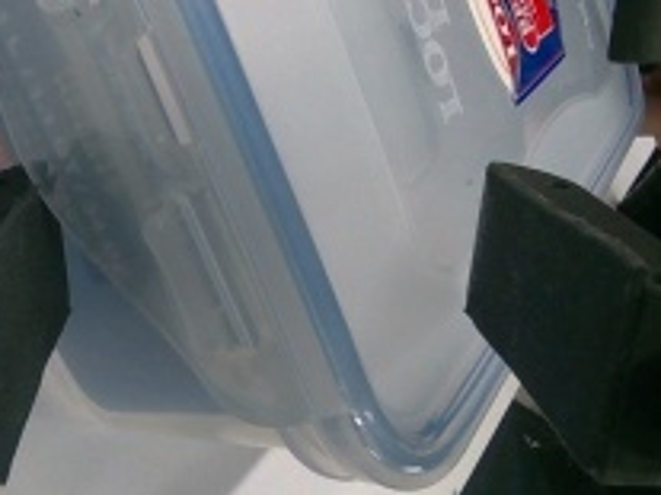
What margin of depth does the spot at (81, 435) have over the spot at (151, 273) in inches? Depth difference is 1.6 inches.
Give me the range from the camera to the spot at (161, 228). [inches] That's 3.2 inches.
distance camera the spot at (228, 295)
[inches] Maybe 3.3 inches.
